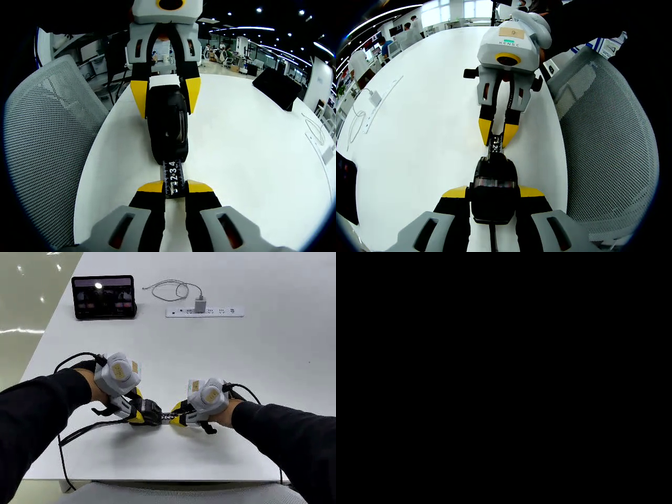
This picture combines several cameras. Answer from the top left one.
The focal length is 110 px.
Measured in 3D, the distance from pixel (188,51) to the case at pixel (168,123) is 93 mm.
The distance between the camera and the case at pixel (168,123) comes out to 112 mm.
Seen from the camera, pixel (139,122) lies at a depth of 214 mm.
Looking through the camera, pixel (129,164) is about 145 mm away.
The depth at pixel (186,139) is 126 mm.
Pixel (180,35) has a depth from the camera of 103 mm.
